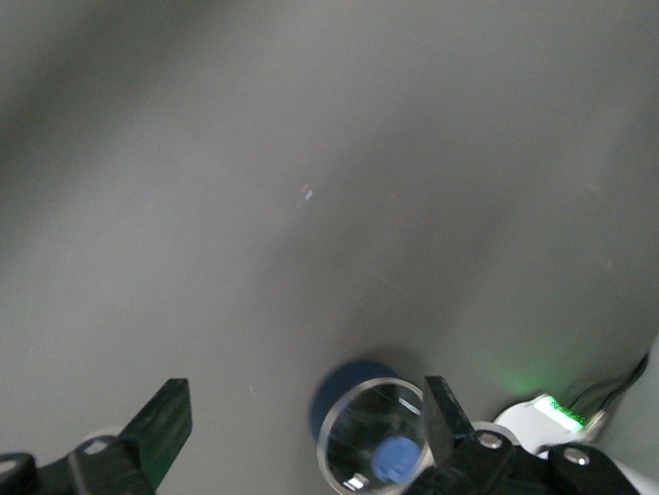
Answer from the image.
**How far is the spot at x=361, y=365 from me, looking through this camera? Tell me briefly.**
Depth: 58.2 cm.

**Roughly how far is the spot at x=544, y=101 from the spot at x=417, y=362 in the actual scene? Tell me briefly.**
Roughly 48.1 cm in a straight line.

**Please identify which of the spot at x=402, y=410 and the spot at x=455, y=324 is nearest the camera. Answer in a sentence.**
The spot at x=402, y=410 is nearer the lens.

